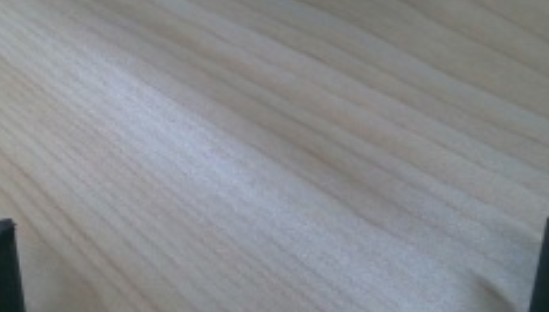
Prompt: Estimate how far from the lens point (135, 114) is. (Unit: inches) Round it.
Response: approximately 5 inches

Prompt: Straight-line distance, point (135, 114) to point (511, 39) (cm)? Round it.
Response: approximately 9 centimeters

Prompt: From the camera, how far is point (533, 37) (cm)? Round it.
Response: approximately 14 centimeters

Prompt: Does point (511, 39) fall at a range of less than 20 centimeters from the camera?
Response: yes

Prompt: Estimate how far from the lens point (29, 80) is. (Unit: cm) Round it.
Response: approximately 12 centimeters

